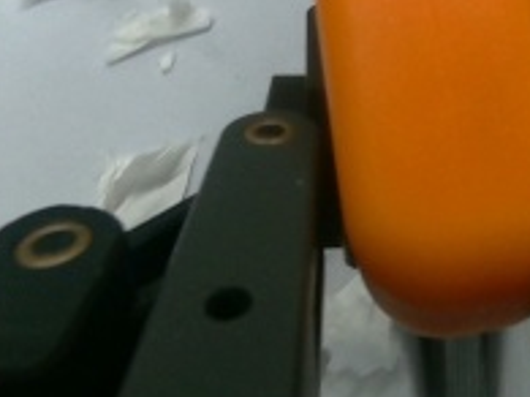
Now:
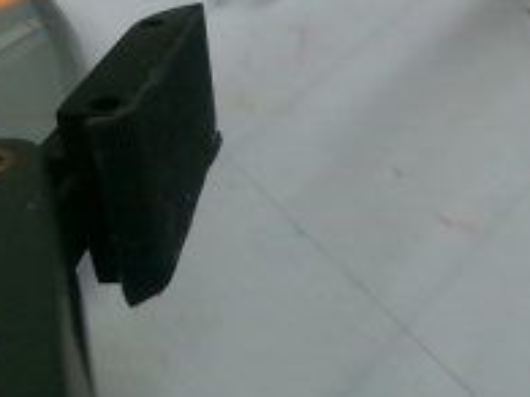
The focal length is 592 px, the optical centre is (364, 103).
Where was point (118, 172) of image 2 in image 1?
on the gripper
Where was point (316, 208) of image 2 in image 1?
out of view
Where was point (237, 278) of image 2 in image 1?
out of view
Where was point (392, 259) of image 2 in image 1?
out of view
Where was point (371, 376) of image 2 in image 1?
out of view
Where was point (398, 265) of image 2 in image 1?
out of view
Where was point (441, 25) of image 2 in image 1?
out of view
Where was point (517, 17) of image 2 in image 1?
out of view
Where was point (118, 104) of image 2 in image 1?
on the gripper
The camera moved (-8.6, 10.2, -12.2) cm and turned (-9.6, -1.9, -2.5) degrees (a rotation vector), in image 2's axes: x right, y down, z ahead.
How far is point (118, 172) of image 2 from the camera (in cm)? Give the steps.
In image 1: it moves with the camera, so can't triangulate
Depth by eye ≈ 7.9 cm
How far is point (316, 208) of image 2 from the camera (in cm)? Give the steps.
In image 1: out of view, so can't triangulate
Depth by eye ≈ 21.9 cm
